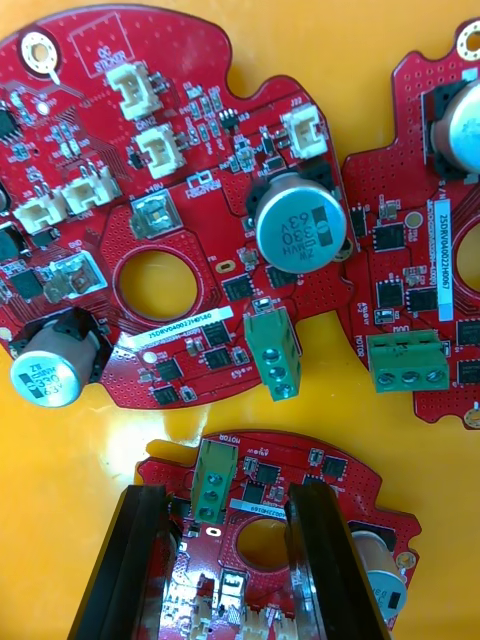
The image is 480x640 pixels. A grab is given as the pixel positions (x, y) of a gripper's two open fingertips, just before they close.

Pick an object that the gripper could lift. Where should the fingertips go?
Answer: [[196, 191], [389, 175]]

